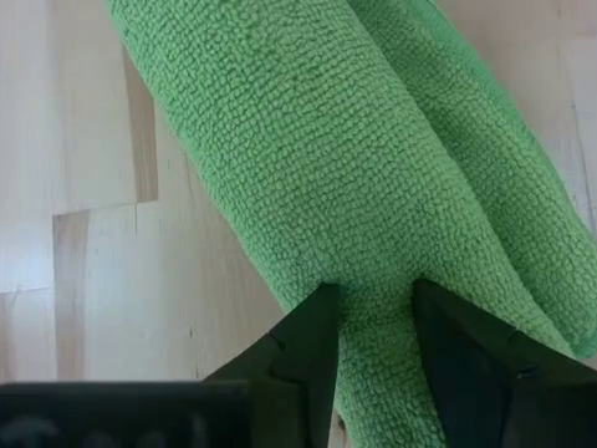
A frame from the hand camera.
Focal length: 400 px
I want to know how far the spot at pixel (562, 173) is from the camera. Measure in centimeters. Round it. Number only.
10
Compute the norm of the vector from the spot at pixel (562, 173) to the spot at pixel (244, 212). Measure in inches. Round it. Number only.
3
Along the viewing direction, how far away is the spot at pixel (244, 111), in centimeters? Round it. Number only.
10
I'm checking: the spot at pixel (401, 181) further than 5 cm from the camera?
yes
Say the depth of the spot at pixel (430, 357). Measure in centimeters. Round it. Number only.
9
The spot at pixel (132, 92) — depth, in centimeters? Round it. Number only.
15
